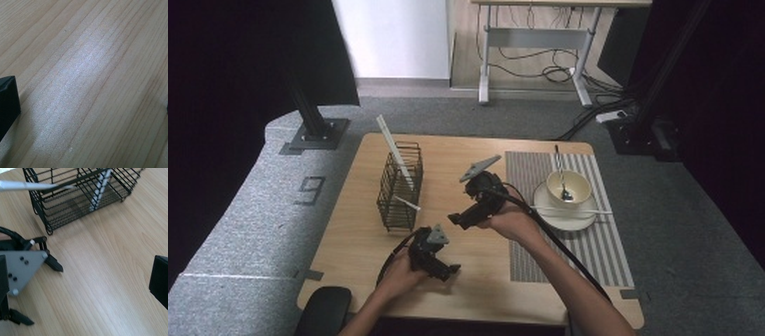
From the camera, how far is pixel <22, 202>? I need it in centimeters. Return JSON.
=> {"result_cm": 34.4}
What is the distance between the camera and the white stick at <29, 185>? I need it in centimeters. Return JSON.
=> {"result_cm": 15.0}
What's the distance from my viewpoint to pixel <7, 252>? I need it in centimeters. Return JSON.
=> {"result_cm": 15.4}
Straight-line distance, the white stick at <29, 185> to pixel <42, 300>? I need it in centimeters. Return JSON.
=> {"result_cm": 18.7}
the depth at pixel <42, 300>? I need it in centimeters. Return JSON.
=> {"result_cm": 25.7}
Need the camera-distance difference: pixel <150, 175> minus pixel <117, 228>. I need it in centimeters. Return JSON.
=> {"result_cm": 8.3}
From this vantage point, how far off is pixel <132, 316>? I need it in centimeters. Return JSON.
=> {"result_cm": 26.3}
